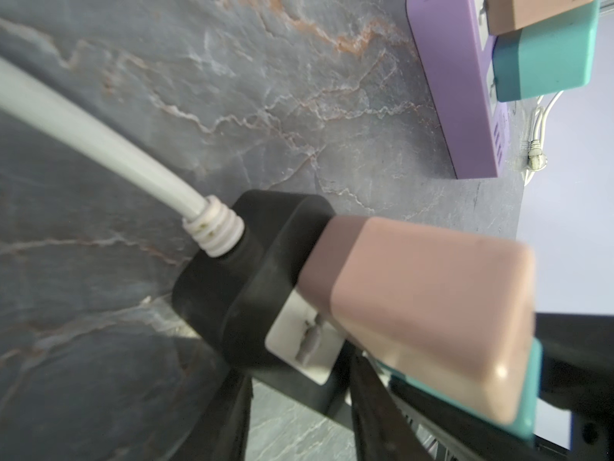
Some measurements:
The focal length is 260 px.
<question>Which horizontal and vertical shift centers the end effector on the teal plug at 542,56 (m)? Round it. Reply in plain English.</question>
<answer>0.15 meters to the right and 0.10 meters up in the gripper's own frame.</answer>
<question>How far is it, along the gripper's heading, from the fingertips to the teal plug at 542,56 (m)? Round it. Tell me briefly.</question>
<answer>0.12 meters from the fingertips.</answer>
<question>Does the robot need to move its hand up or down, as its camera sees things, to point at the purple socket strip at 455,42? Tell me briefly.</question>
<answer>Move the hand up.</answer>
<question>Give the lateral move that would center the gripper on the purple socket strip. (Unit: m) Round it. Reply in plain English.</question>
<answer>0.10 meters to the right to line up with the purple socket strip.</answer>
